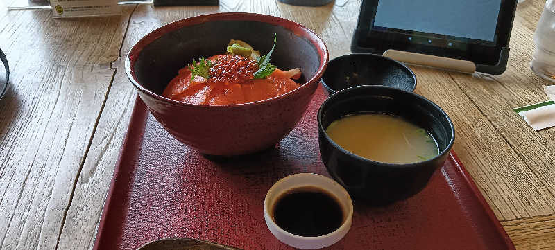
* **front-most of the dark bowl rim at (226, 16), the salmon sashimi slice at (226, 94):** salmon sashimi slice
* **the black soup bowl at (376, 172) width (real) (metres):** 0.108
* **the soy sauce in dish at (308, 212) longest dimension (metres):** 0.056
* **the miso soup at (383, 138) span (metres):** 0.098
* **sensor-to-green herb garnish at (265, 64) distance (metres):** 0.459
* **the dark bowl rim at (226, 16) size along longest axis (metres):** 0.186
